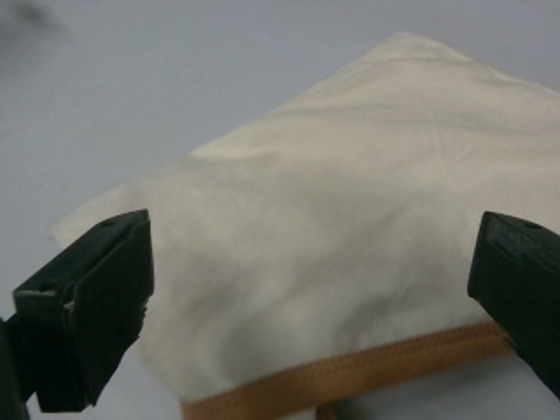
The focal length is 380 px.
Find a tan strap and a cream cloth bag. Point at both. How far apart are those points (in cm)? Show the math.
Tan strap: at (336, 378), depth ≈ 12.5 cm
Cream cloth bag: at (317, 212), depth ≈ 17.5 cm
Offset in the image plane ≈ 5.4 cm
Depth offset = 17.5 − 12.5 = 5.0 cm
Distance = √(offset in the image plane² + depth offset²) = √(5.4² + 5.0²) = 7.4 cm
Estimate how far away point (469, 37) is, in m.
0.236
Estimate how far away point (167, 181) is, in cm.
19.4
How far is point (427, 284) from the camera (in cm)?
15.0
